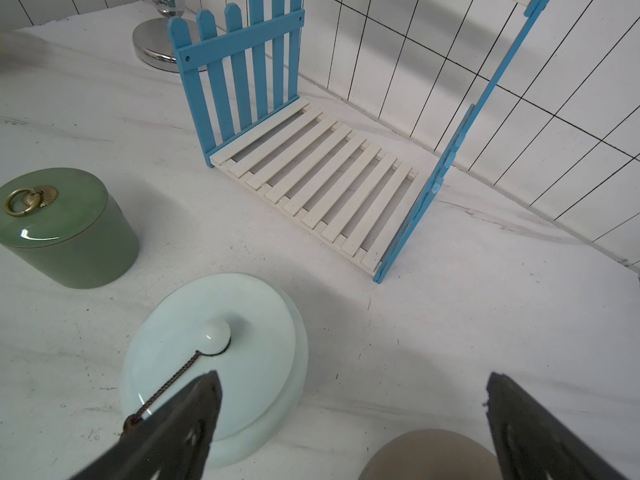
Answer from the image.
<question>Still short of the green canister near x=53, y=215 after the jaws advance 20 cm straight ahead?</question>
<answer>No</answer>
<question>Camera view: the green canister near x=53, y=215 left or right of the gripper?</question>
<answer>Left</answer>
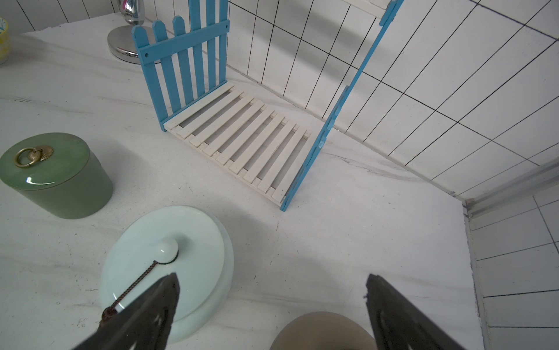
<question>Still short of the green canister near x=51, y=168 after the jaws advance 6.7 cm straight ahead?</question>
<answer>Yes</answer>
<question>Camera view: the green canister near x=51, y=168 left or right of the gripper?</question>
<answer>Left</answer>
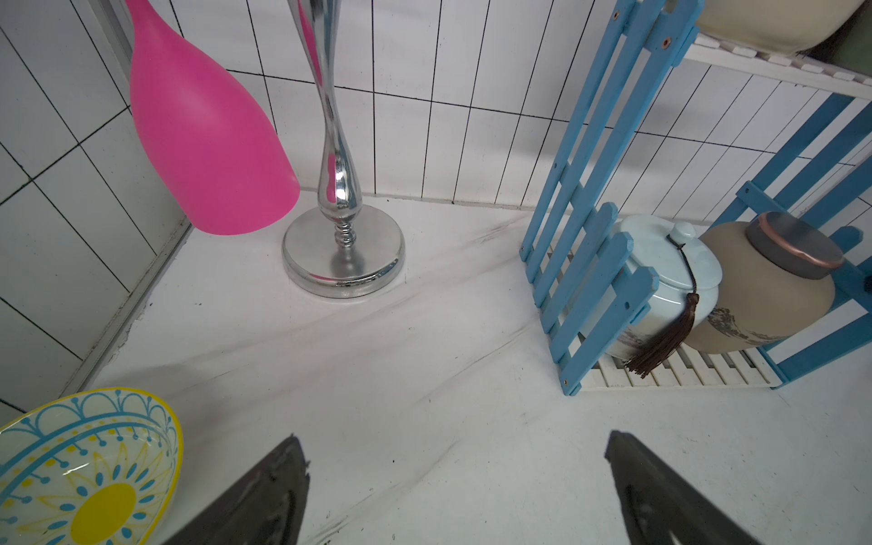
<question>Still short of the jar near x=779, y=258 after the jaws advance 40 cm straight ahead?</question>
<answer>No</answer>
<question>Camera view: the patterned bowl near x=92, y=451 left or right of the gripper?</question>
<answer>Left</answer>
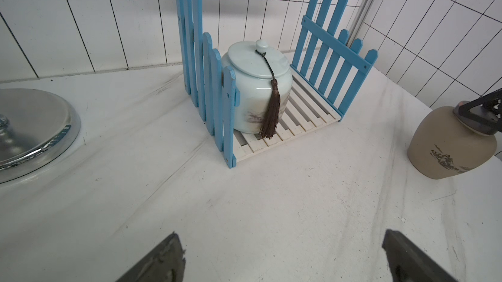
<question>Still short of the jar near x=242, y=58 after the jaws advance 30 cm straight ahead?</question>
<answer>No</answer>
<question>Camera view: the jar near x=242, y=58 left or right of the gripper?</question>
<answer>Left</answer>
